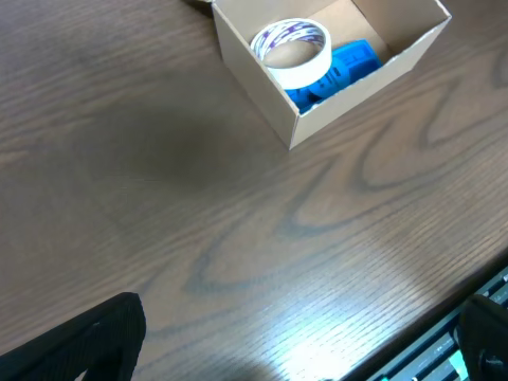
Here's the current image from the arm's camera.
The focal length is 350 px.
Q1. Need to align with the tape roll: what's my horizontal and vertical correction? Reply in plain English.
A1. Move the gripper 9mm to the left and 65mm up.

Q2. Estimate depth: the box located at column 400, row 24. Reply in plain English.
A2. About 395mm.

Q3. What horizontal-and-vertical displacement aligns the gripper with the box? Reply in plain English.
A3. Move the gripper 116mm to the right and 71mm up.

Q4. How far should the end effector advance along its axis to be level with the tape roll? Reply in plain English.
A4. 374mm from the fingertips.

